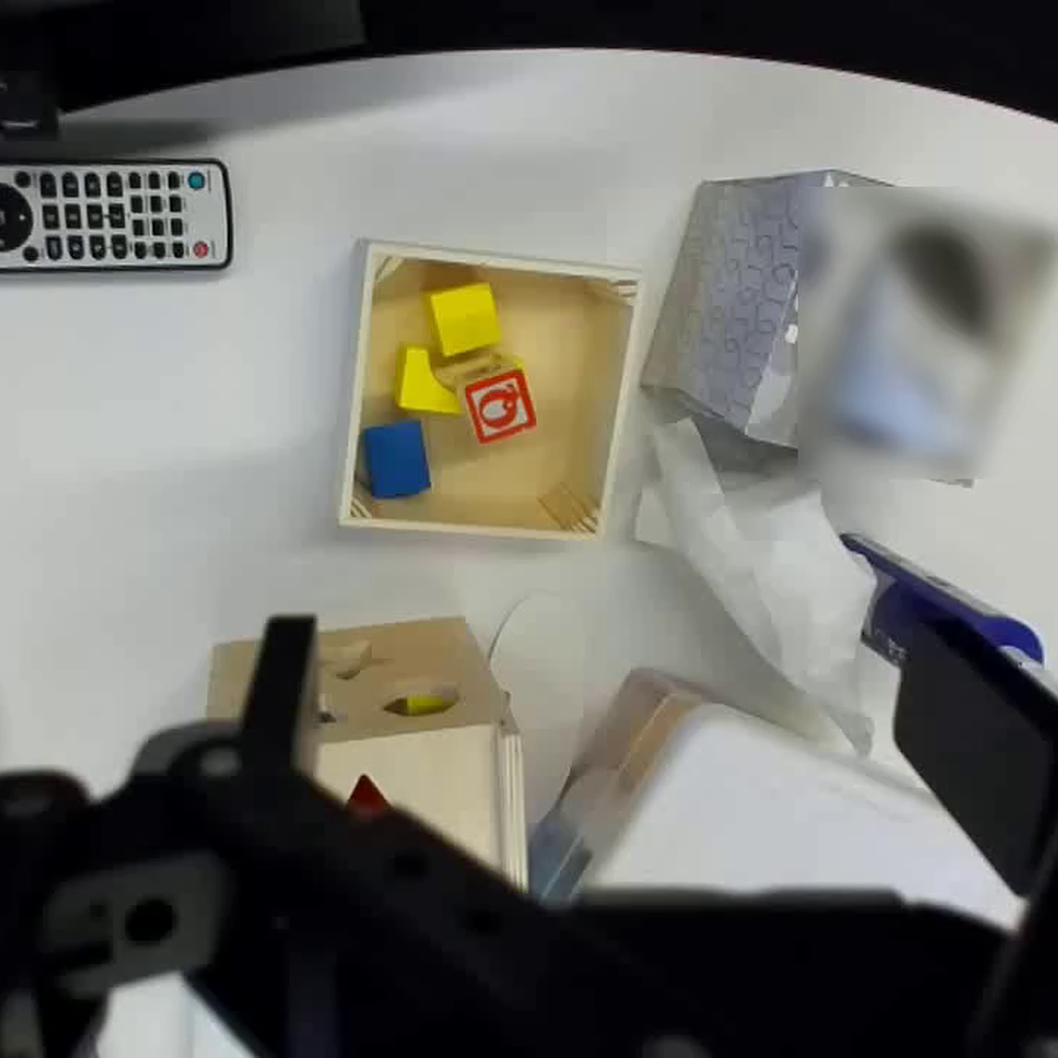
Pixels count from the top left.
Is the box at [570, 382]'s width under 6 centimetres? no
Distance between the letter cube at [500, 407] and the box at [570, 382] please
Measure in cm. 8
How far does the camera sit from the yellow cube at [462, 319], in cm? 50
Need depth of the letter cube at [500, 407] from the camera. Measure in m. 0.50
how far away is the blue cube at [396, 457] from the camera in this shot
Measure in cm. 54
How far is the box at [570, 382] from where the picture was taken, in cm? 56
